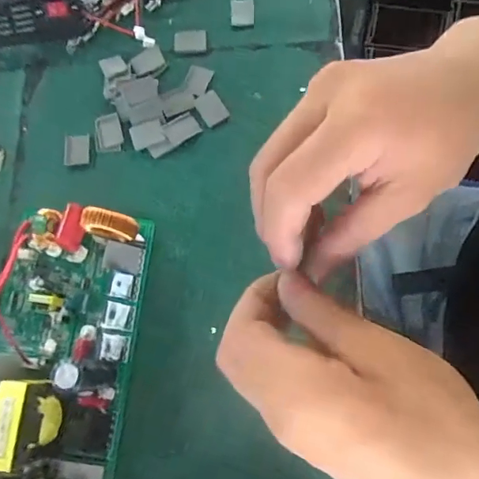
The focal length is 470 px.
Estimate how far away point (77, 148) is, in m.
0.34
